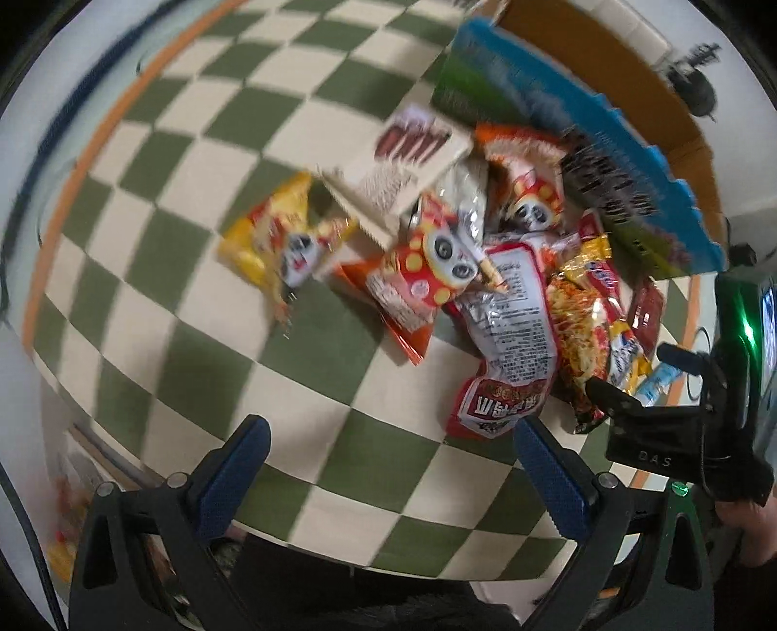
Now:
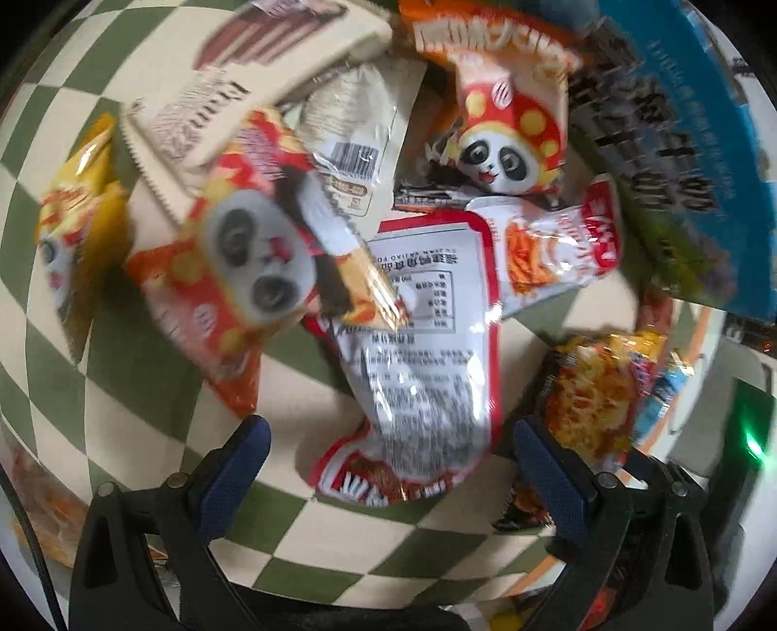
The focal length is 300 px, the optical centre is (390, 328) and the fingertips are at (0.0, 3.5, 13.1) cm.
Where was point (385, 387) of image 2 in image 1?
[499, 332]
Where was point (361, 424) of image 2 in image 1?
[477, 370]
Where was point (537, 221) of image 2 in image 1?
[555, 243]
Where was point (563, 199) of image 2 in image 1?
[567, 229]
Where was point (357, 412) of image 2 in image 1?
[474, 362]
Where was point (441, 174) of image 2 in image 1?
[505, 224]
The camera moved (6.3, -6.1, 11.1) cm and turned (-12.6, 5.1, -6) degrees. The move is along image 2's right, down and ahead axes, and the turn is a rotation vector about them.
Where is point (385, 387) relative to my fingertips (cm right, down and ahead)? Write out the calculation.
Same point in image 1: (499, 332)
Lens distortion: small
Corrected for the turn = (499, 332) rotated by (12.6, -5.1, 6) degrees = (474, 276)
Shift in y = 276 - 387 = -111 px
Pixels from centre = 276 - 328 = -52 px
Depth = (focal length * move down - pixels from centre * move ahead) / shift = (300 * (-6.1) - (-52) * 11.1) / (-111) = (-1830 - (-577.2)) / (-111) = -1252.8 / (-111) = 11.3 cm
Right of the camera = (x - centre x) * depth / focal length = (385 - 390) * 11.3 / 300 = -0.2 cm
Down from the camera = (y - centre y) * depth / focal length = (387 - 328) * 11.3 / 300 = 2.2 cm
From the fingertips = (right, down, depth) - fingertips = (-0.2, 2.2, 11.3) - (0.0, 3.5, 13.1) = (-0.2, -1.3, -1.8) cm
Is that point where the fingertips would close? maybe
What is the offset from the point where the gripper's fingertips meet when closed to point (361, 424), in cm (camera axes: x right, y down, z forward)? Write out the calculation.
Same point in image 1: (477, 370)
Lens distortion: small
Corrected for the turn = (477, 370) rotated by (12.6, -5.1, 6) degrees = (447, 311)
Shift in y = 311 - 424 = -113 px
Pixels from centre = 311 - 328 = -17 px
Depth = (focal length * move down - pixels from centre * move ahead) / shift = (300 * (-6.1) - (-17) * 11.1) / (-113) = (-1830 - (-188.7)) / (-113) = -1641.3 / (-113) = 14.5 cm
Right of the camera ~ -1.4 cm
Down from the camera ~ 4.9 cm
From the fingertips = (right, down, depth) - fingertips = (-1.4, 4.9, 14.5) - (0.0, 3.5, 13.1) = (-1.4, 1.4, 1.4) cm
Is that point where the fingertips would close? maybe
